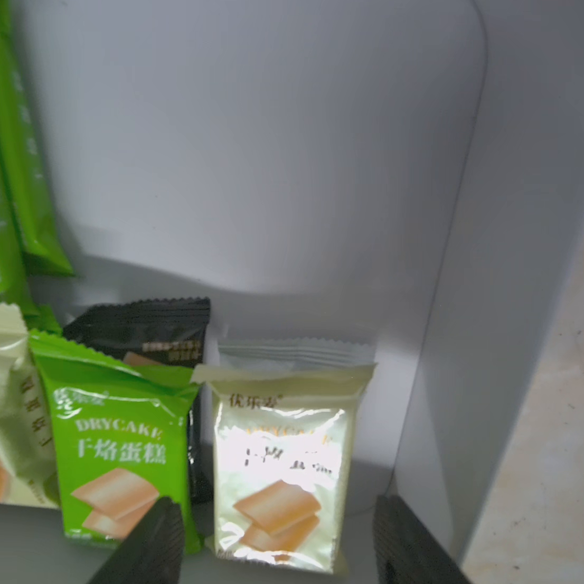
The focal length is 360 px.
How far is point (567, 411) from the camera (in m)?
0.136
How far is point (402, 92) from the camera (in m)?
0.102
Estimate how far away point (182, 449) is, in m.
0.108
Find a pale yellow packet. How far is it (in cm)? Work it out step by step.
Location: (280, 445)
Endpoints: (291, 371), (296, 568)
Span in the image = sqrt((296 - 291)**2 + (568 - 371)**2) = 197 px
Real span ~ 6.3 cm
Distance = focal length * real span / span in the image = 360 * 6.3 / 197 = 11.5 cm
